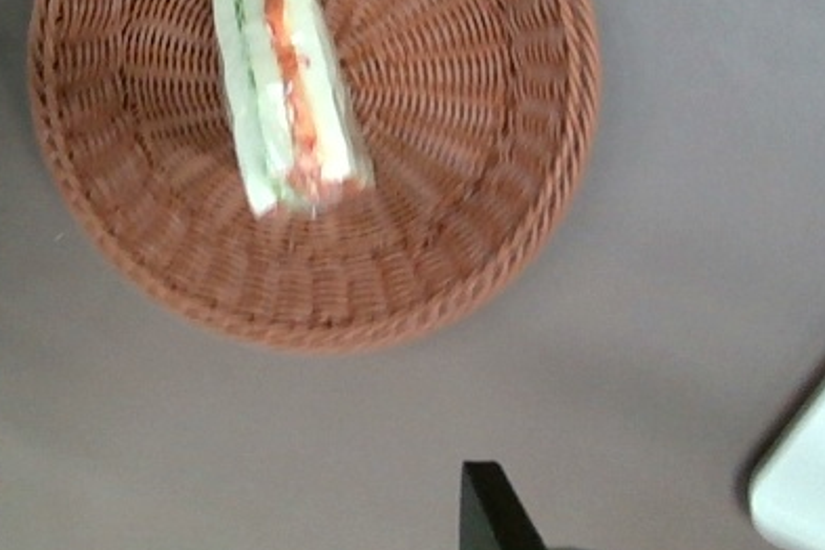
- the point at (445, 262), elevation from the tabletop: 1.5 inches
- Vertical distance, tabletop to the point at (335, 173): 5.0 inches
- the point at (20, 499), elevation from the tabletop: 0.0 inches
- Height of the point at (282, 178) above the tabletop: 5.1 inches
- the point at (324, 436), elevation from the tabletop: 0.0 inches
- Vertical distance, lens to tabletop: 18.4 inches
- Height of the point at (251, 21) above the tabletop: 2.9 inches
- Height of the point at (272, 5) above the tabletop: 2.8 inches
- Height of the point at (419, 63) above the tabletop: 0.8 inches
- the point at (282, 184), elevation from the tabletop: 5.0 inches
